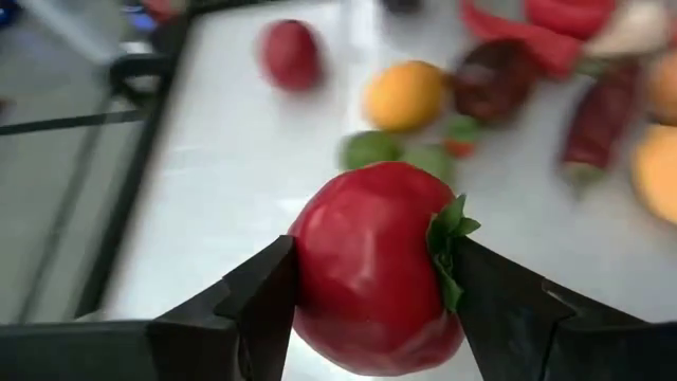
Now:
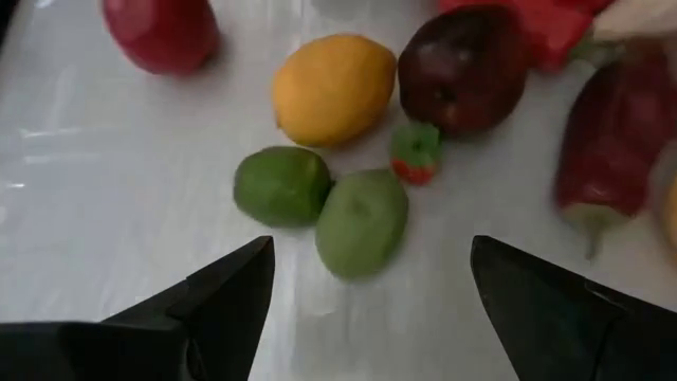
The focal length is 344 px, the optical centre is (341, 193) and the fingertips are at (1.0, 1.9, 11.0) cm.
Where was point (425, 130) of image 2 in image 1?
[466, 120]
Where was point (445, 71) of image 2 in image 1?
[479, 83]
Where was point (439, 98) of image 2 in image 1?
[476, 100]
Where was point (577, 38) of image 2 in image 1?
[571, 57]
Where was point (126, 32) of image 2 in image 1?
[275, 64]
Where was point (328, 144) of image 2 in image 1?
[401, 128]
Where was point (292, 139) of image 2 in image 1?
[377, 126]
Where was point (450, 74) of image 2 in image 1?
[482, 84]
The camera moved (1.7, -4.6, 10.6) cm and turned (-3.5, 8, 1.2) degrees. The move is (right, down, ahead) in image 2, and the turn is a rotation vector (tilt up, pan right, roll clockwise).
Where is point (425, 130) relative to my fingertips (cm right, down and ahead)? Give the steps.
Same point in image 1: (466, 120)
Lens distortion: small
Corrected for the turn = (466, 120) rotated by (3.5, -8, -1.2) degrees = (414, 99)
Shift in y = 99 - 130 = -31 px
Pixels from centre = 99 - 193 = -94 px
Depth = (focal length × move down - pixels from centre × move ahead) / shift = (344 × (-4.6) - (-94) × 10.6) / (-31) = (-1582.4 - (-996.4)) / (-31) = -586 / (-31) = 18.9 cm
Right of the camera = (x - centre x) × depth / focal length = (425 - 341) × 18.9 / 344 = 4.6 cm
Down from the camera = (y - centre y) × depth / focal length = (130 - 193) × 18.9 / 344 = -3.5 cm
Offset = (right, down, depth) - fingertips = (4.6, -3.5, 18.9) - (1.0, 1.9, 11.0) = (3.6, -5.4, 7.9) cm
Would the fingertips close on that exact spot? no
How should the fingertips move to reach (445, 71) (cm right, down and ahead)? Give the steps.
Same point in image 1: (479, 83)
Lens distortion: small
Corrected for the turn = (479, 83) rotated by (3.5, -8, -1.2) degrees = (426, 62)
Shift in x = 426 - 445 = -19 px
Pixels from centre = 426 - 341 = 85 px
Depth = (focal length × move right - pixels from centre × move ahead) / shift = (344 × 1.7 - 85 × 10.6) / (-19) = (584.8 - 901) / (-19) = -316.2 / (-19) = 16.6 cm
Right of the camera = (x - centre x) × depth / focal length = (445 - 341) × 16.6 / 344 = 5.0 cm
Down from the camera = (y - centre y) × depth / focal length = (71 - 193) × 16.6 / 344 = -5.9 cm
Offset = (right, down, depth) - fingertips = (5.0, -5.9, 16.6) - (1.0, 1.9, 11.0) = (4.0, -7.8, 5.6) cm
Would the fingertips close on that exact spot? no
